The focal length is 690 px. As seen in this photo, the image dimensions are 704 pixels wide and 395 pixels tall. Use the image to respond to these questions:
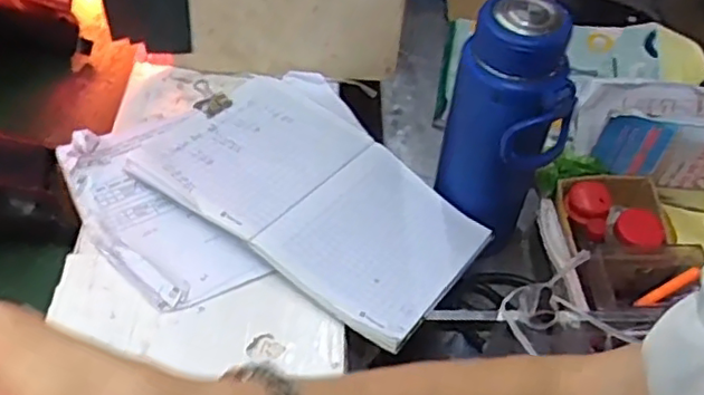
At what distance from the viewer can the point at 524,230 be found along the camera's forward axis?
0.800m

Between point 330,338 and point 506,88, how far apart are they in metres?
0.262

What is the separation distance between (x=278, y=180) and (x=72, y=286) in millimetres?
207

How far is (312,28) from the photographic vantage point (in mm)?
735

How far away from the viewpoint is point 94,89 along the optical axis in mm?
779

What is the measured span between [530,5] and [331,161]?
23.8cm

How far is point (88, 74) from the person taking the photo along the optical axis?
2.670 ft

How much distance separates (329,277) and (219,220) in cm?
11.1

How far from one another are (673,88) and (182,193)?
54.1cm

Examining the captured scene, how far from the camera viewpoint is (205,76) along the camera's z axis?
2.552ft

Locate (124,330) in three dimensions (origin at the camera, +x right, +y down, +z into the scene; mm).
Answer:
(-182, 107, 552)

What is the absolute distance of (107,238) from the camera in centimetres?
60.6

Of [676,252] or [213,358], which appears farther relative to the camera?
[676,252]

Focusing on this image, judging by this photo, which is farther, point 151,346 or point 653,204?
point 653,204

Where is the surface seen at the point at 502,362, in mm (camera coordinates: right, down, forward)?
(84, 92, 384)

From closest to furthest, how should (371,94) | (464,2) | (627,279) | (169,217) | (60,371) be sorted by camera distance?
(60,371)
(169,217)
(627,279)
(371,94)
(464,2)

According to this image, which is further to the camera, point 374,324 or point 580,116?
point 580,116

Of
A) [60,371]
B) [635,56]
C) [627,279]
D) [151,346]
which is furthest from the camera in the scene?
[635,56]

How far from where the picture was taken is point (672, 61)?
95.0 cm

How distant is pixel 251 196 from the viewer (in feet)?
2.085

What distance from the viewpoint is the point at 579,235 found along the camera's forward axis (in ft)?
2.223

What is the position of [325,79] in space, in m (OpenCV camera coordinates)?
(-0.030, -0.133, 0.777)

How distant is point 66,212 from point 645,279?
1.865ft
